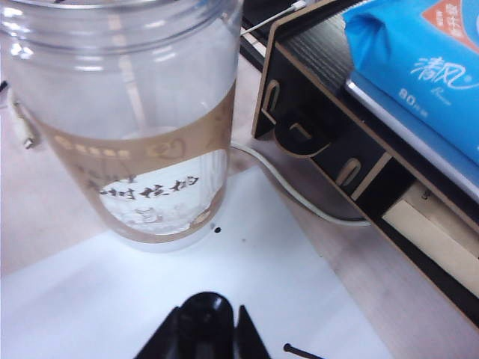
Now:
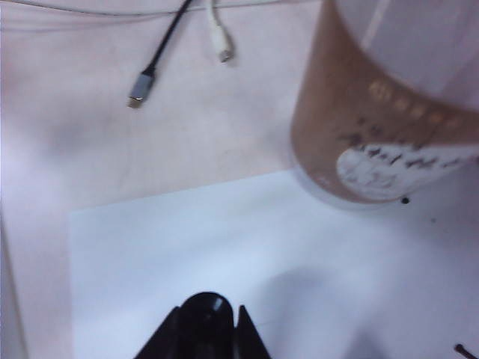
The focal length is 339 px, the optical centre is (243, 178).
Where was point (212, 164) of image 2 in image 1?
[26, 247]
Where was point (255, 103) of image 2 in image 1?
[67, 178]
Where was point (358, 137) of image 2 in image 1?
[92, 182]
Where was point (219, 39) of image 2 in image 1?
[21, 129]
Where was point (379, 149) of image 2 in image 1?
[112, 188]
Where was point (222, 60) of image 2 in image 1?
[27, 147]
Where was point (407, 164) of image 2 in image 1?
[144, 195]
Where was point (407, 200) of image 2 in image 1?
[219, 229]
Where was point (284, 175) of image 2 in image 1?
[102, 237]
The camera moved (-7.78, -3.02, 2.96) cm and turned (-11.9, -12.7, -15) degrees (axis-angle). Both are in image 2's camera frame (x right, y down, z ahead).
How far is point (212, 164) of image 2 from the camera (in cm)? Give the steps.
Match in image 1: (26, 247)
Lens distortion: small
With the camera's turn undone = (26, 247) rotated by (11.9, 12.7, 15) degrees = (120, 130)
Shift in x = 120 − 212 = -92 px
Pixels from centre = 120 − 243 = -123 px
Depth = (focal length × move right − pixels from centre × move ahead) / shift = (339 × (-7.78) − (-123) × 2.96) / (-92) = (-2637.42 − (-364.08)) / (-92) = -2273.34 / (-92) = 24.7 cm
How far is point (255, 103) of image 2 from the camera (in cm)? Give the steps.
Match in image 1: (67, 178)
Lens distortion: small
With the camera's turn undone = (67, 178) rotated by (11.9, 12.7, 15) degrees = (164, 76)
Shift in x = 164 − 255 = -91 px
Pixels from centre = 164 − 243 = -79 px
Depth = (focal length × move right − pixels from centre × move ahead) / shift = (339 × (-7.78) − (-79) × 2.96) / (-91) = (-2637.42 − (-233.84)) / (-91) = -2403.58 / (-91) = 26.4 cm
